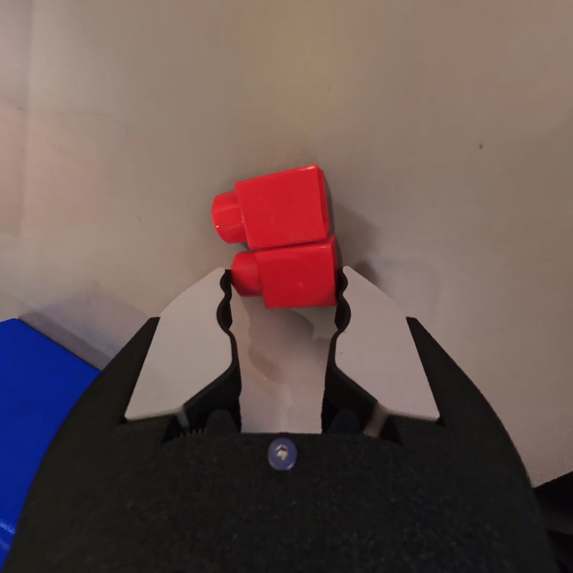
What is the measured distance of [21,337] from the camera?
0.214m

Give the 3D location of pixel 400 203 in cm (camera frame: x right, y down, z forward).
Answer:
(5.9, -4.3, 12.5)

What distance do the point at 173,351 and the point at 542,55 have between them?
0.583 ft

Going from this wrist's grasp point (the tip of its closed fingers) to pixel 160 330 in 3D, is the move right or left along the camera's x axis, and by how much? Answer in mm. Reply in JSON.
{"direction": "left", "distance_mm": 43}

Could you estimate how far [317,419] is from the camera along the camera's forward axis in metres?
0.193

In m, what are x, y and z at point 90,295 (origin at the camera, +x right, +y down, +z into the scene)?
(-0.161, 0.007, 0.197)

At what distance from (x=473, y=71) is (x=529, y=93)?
25 mm

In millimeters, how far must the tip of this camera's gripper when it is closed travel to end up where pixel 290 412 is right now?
125

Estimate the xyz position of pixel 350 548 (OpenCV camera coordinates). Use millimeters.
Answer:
(10, 41, 38)

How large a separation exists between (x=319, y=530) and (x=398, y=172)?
0.446 feet

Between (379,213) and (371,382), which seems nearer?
(371,382)

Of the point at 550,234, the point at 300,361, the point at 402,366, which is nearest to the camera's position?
the point at 402,366

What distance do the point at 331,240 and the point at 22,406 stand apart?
9.78 inches

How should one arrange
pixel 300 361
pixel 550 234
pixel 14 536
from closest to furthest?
pixel 14 536
pixel 550 234
pixel 300 361

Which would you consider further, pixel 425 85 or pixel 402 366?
pixel 425 85

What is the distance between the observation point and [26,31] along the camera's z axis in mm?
133

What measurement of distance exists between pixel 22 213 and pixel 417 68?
0.269 metres

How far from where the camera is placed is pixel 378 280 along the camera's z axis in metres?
0.142

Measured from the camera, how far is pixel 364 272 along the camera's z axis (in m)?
0.142

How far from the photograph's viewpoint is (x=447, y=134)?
4.35 inches

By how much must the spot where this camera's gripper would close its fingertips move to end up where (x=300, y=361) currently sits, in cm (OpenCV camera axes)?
(1.2, 6.4, 3.3)

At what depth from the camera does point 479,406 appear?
0.201 feet

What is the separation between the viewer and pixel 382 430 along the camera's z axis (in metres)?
0.063

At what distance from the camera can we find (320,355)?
0.559 feet

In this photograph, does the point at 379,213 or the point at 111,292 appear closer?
the point at 379,213

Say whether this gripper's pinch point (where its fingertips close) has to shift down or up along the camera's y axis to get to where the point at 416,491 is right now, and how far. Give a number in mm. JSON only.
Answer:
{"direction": "down", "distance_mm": 47}

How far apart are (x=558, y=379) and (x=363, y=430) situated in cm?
15.4
